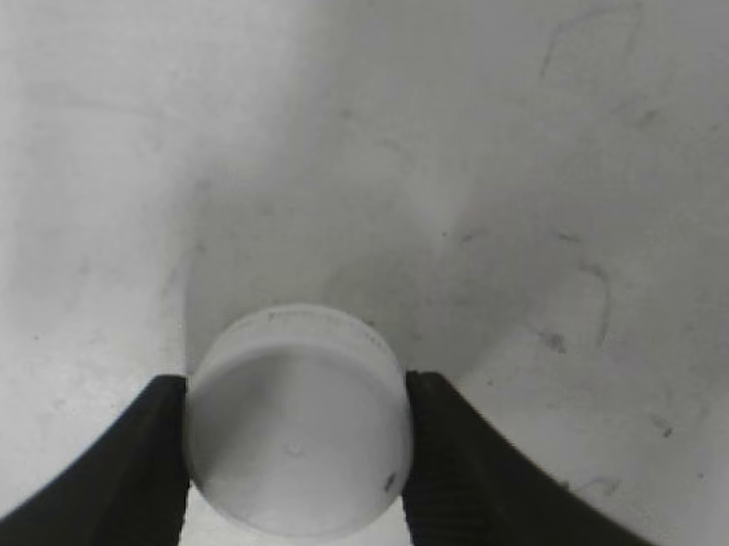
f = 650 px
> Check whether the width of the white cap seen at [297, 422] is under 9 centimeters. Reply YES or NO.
YES.
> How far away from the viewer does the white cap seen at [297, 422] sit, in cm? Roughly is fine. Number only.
11
